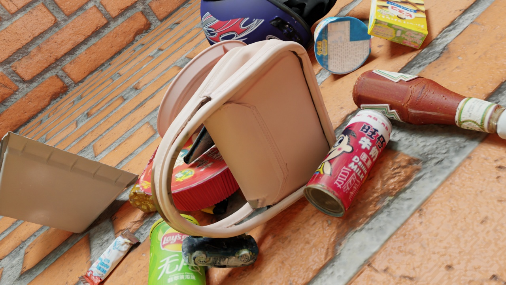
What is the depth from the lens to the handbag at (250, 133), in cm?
42.6
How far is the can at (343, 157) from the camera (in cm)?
43.7
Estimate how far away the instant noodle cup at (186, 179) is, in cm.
57.4
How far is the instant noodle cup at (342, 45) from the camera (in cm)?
66.9
